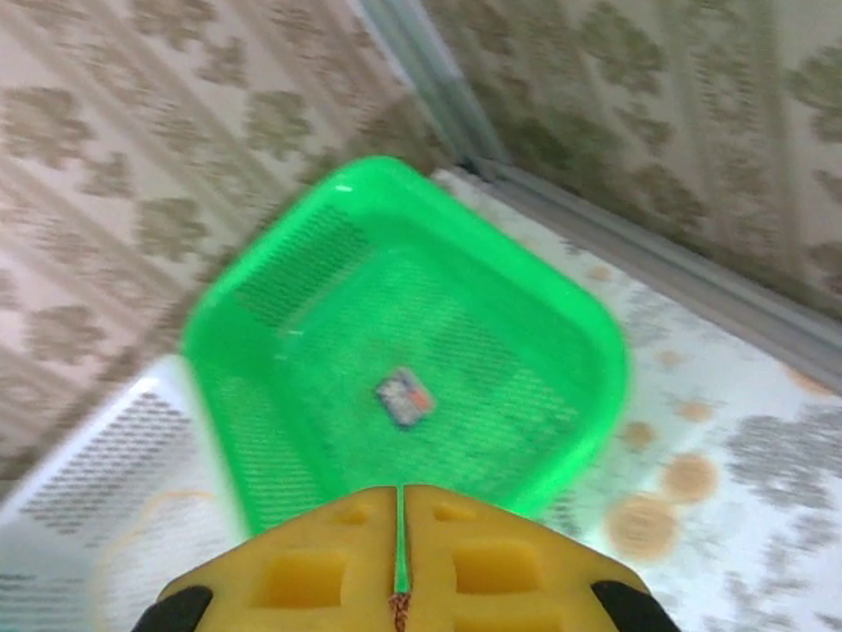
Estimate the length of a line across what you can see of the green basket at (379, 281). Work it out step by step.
True size ~ 25.3 cm
Opposite edges: (249, 525), (524, 250)
Size in pixels = sqrt((524 - 249)**2 + (525 - 250)**2) = 389 px
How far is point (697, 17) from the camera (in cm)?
29.2
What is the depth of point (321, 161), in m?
0.605
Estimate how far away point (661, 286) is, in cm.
44.7
